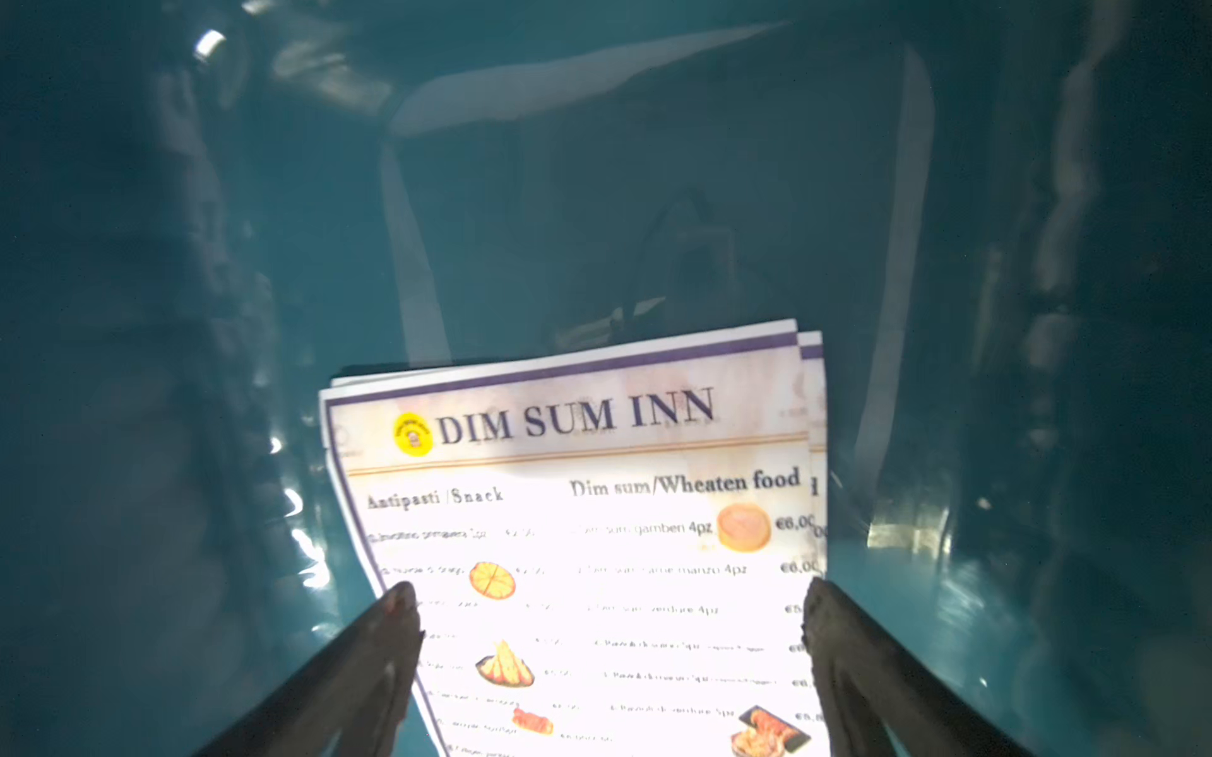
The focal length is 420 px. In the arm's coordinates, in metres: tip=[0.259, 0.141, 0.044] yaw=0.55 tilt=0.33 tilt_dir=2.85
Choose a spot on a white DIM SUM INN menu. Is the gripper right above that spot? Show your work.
White DIM SUM INN menu: pixel (591, 498)
Going straight down, the gripper lands at: (633, 534)
Gap right in the picture ≈ -0.012 m
Gap up in the picture ≈ 0.009 m
Picture right, in the arm's axes = (cos(yaw), sin(yaw)) = (cos(0.55), sin(0.55)) = (0.853, 0.523)
Picture up, in the arm's axes = (-sin(yaw), cos(yaw)) = (-0.523, 0.853)
Move = gap right × picture right + gap up × picture up = -0.012 × (0.853, 0.523) + 0.009 × (-0.523, 0.853) = (-0.015, 0.001) m
Goal = tip + move = (0.259, 0.141) + (-0.015, 0.001) = (0.244, 0.142) m
Length of the move = √((-0.015)² + 0.001²) = 0.015 m
Lined up (within 0.02 m)? 0.015 < 0.02, so yes
